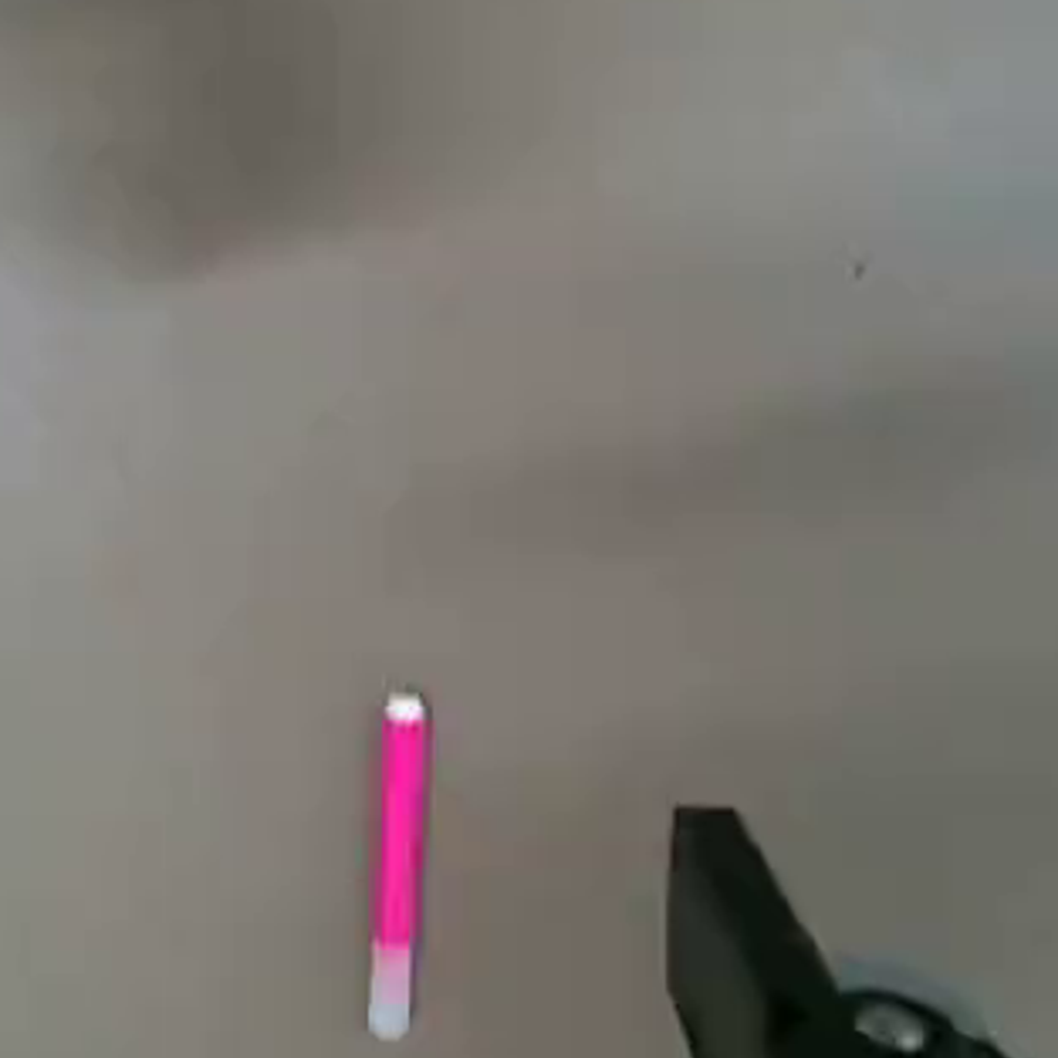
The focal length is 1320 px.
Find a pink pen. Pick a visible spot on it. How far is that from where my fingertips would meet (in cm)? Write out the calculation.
Where the fingertips would meet: at (291, 826), depth ≈ 15.6 cm
Pink pen: at (400, 870), depth ≈ 50.0 cm
Ahead = object depth - fingertip depth = 50.0 - 15.6 = 34.4 cm
Right of the fingertips ≈ 2.3 cm
Down from the fingertips ≈ 12.9 cm
Total distance = √(ahead² + right² + down²) = √(34.4² + 2.3² + 12.9²) = 36.8 cm
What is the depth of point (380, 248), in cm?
49.6
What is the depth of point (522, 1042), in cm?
51.3
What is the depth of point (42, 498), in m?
0.502
